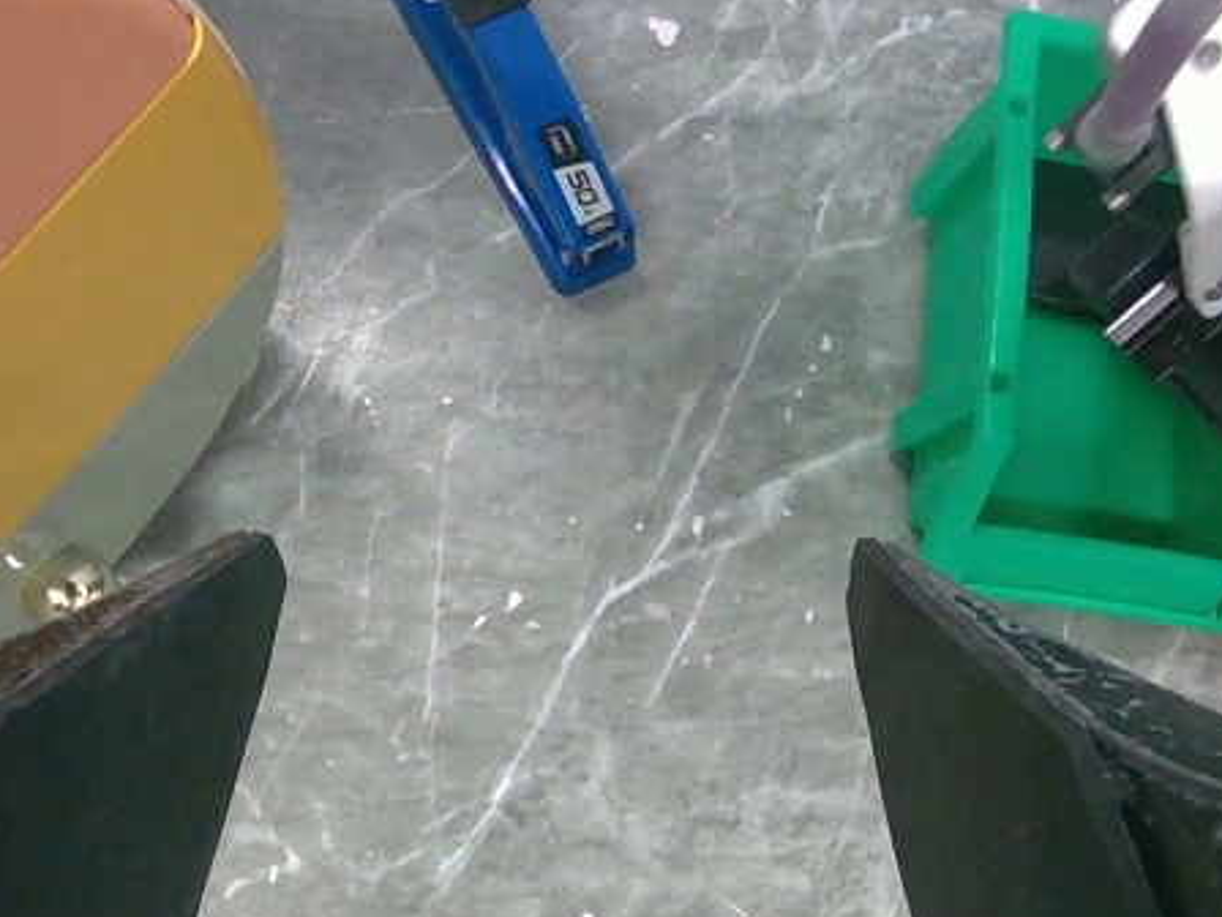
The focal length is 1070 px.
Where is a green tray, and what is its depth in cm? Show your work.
Pixel: (1076, 484)
Edges: (935, 158), (1195, 625)
Size in pixels = √((1195 − 935)² + (625 − 158)²) = 534 px
Real size ≈ 17.8 cm
Depth = focal length × real size ÷ size in pixels = 1070 × 17.8 ÷ 534 = 35.7 cm
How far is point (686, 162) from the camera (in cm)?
39.9
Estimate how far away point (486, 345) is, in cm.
37.5
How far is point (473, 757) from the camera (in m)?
0.345
